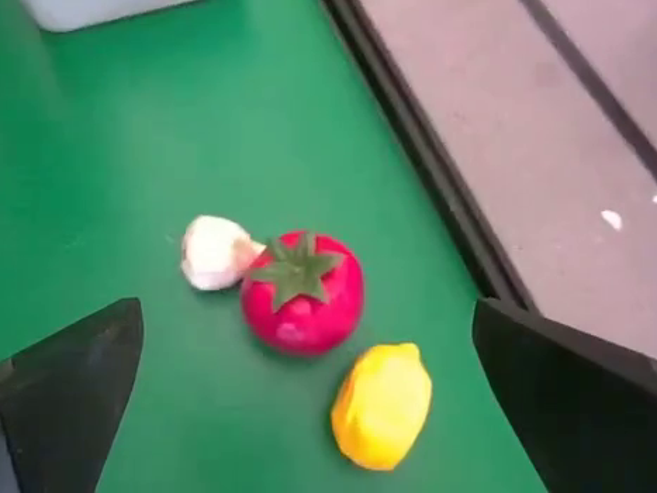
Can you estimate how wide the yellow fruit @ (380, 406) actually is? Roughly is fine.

That'd be about 47 mm.

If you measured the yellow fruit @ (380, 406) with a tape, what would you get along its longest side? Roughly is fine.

About 70 mm.

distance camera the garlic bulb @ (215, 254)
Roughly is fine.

About 263 mm.

